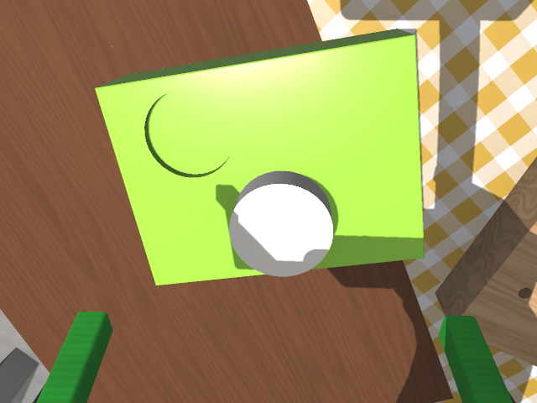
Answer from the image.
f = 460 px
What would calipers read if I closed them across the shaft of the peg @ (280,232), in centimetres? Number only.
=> 5
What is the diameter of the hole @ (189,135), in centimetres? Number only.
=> 4
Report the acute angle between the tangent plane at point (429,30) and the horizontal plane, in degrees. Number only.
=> 0
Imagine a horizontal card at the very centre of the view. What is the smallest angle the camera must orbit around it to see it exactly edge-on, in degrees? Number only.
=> 66
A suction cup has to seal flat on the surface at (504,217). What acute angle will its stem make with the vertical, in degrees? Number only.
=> 90
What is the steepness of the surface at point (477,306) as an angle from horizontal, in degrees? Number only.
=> 1
